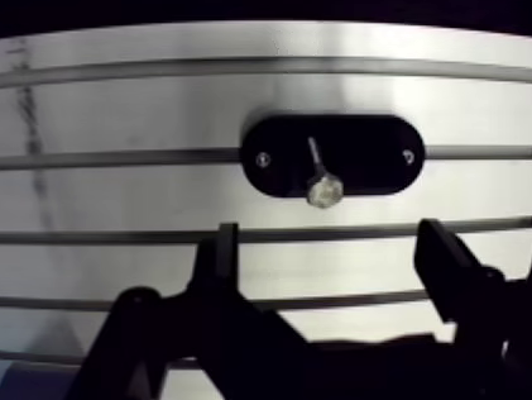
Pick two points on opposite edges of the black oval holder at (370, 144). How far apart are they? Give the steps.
True span ≈ 10.5 cm
Opposite edges: (240, 155), (425, 155)
Apparent span = 425 - 240 = 185 px
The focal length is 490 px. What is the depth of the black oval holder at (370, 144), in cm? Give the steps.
Distance from the camera = focal length × true span / apparent span = 490 × 10.5 / 185 = 27.8 cm
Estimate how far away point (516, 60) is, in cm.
25.5
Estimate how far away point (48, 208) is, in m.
0.279
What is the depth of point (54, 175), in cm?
27.2
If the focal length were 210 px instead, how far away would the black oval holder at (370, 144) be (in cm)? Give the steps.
Distance from the camera = focal length × true span / apparent span = 210 × 10.5 / 185 = 11.9 cm
